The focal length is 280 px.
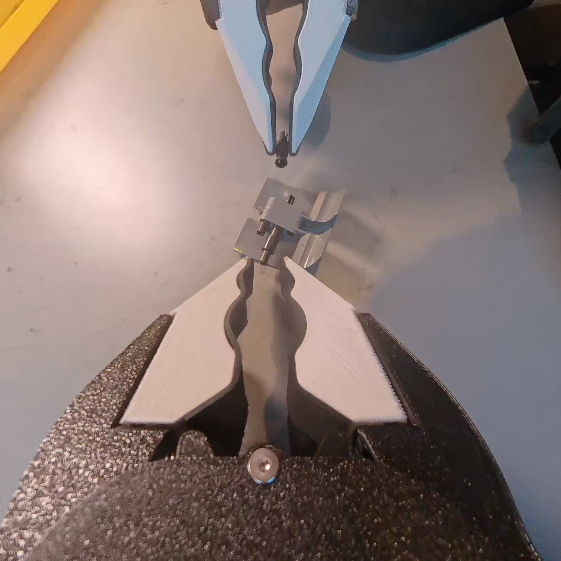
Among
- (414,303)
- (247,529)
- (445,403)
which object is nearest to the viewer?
(247,529)

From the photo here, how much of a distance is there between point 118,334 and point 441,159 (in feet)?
0.753

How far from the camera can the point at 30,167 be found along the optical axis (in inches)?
7.81

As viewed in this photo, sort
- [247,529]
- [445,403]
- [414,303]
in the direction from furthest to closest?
[414,303], [445,403], [247,529]

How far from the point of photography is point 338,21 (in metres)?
0.137

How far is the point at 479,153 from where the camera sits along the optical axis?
190mm

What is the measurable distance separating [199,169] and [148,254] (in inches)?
2.75

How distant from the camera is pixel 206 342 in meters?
0.083

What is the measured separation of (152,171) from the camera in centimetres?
19.4

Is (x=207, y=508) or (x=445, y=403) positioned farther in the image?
(x=445, y=403)

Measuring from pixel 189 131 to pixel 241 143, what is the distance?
0.135 ft

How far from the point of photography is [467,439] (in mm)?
61

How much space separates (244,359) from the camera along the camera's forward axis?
14.9 centimetres

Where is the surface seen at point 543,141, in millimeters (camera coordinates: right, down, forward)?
(169, -89, 189)

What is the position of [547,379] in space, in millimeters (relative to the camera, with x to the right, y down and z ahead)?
(133, 50, 141)

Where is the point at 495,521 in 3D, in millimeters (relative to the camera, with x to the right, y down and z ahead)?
(37, 42, 48)

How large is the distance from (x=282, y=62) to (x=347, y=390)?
0.253 metres

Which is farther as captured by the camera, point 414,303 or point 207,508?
point 414,303

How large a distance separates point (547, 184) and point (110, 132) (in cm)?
29.9

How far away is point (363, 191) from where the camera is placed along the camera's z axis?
7.21 inches

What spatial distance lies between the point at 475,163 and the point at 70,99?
0.303 meters

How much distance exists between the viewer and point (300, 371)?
0.075m
